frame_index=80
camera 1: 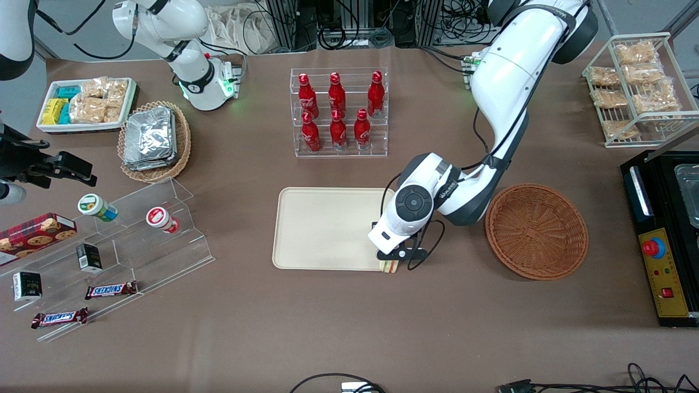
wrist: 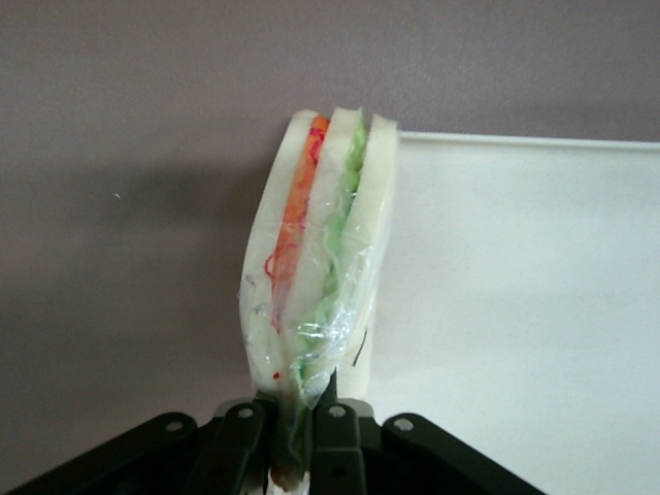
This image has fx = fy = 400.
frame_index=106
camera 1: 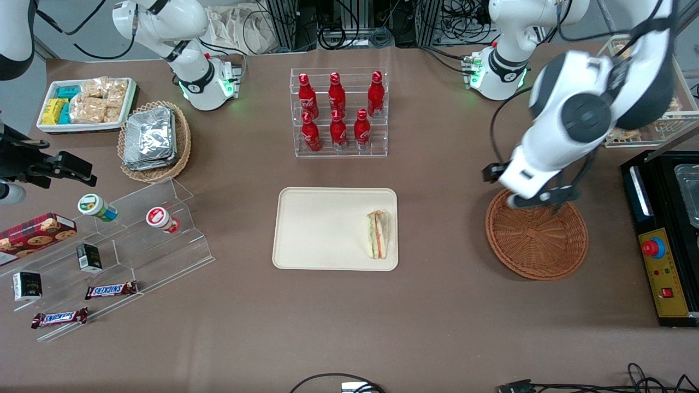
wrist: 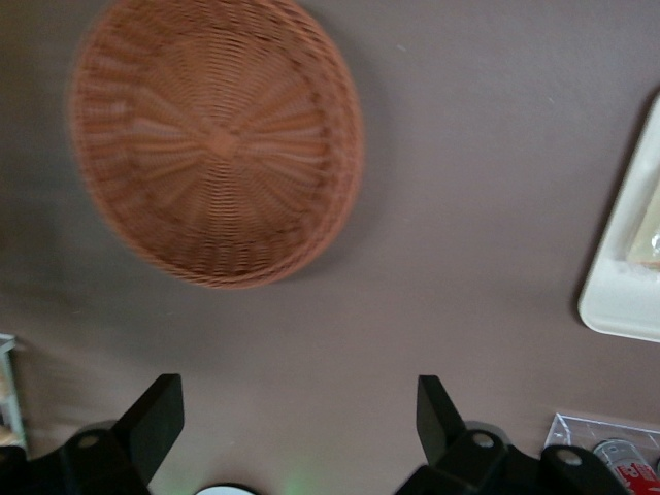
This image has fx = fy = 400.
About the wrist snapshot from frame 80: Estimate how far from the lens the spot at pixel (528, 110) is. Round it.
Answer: 21 centimetres
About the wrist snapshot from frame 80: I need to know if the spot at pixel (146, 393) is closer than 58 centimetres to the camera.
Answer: yep
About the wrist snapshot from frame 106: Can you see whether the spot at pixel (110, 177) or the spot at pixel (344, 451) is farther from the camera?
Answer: the spot at pixel (344, 451)
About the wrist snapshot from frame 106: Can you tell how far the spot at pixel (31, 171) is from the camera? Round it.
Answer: 47 centimetres
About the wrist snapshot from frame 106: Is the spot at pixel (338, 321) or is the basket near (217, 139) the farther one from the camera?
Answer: the spot at pixel (338, 321)
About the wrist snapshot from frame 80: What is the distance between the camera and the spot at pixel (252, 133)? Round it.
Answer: 21 centimetres
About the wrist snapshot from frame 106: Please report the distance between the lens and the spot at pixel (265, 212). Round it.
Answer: 44 centimetres
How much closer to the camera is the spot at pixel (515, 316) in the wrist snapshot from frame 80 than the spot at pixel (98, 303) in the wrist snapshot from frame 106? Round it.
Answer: 28 centimetres
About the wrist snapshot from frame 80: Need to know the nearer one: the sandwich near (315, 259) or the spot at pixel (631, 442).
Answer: the sandwich near (315, 259)
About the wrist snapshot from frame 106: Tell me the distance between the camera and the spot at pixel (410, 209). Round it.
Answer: 43 centimetres
